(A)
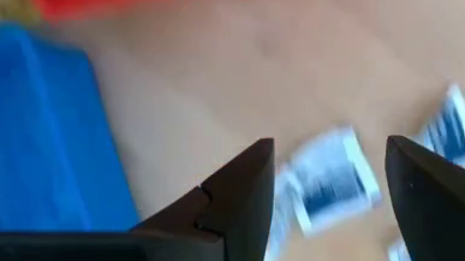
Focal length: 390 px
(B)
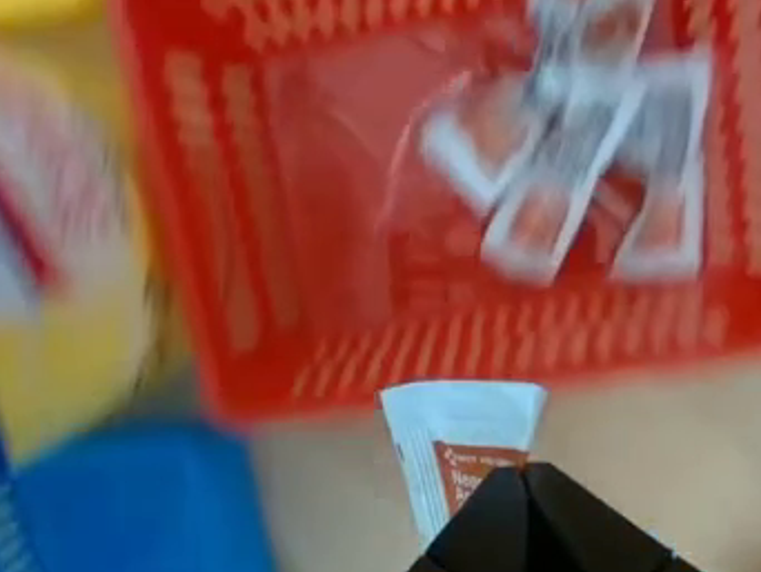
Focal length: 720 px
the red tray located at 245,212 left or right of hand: left
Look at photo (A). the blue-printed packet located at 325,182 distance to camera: 9 inches
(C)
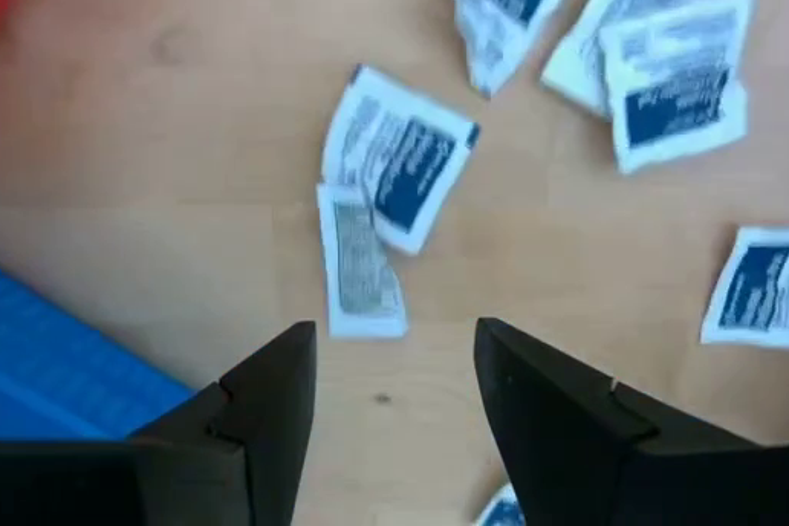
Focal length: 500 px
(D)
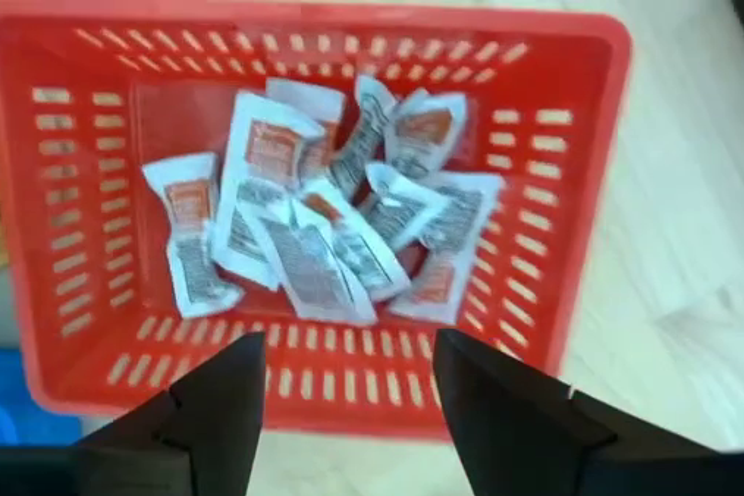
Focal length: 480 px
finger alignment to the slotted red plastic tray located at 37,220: left: 3 inches, then up: 1 inch
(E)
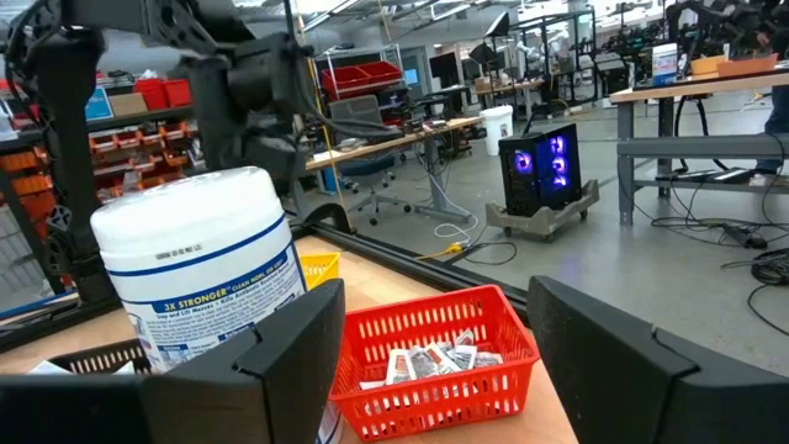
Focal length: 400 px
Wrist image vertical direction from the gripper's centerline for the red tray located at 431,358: down
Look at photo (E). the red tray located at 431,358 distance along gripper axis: 7 inches
